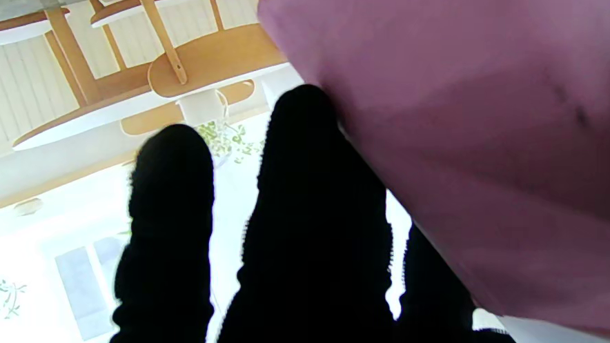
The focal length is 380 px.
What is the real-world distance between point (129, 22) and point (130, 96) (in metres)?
0.084

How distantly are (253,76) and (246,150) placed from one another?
0.086 m

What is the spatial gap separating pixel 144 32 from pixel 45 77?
113 millimetres

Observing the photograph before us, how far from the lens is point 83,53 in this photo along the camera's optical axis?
0.430 metres

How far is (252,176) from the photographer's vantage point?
430mm

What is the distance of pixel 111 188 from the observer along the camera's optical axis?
0.423m

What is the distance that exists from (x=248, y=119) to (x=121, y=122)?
133 mm

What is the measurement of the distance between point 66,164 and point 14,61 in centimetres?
12.5

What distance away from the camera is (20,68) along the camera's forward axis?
428mm

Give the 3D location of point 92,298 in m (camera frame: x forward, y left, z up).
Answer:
(0.419, 0.218, -0.131)

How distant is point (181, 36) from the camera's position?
0.438 metres

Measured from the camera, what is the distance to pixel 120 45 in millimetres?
431

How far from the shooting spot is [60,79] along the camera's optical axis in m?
0.428

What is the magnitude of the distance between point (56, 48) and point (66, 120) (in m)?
0.080

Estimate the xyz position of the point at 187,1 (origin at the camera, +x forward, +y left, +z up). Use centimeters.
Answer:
(44.1, 13.3, 19.6)

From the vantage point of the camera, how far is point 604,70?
0.058 m

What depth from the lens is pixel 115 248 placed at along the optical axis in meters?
0.420

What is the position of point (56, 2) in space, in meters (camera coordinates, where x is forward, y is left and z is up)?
(0.403, 0.251, 0.174)
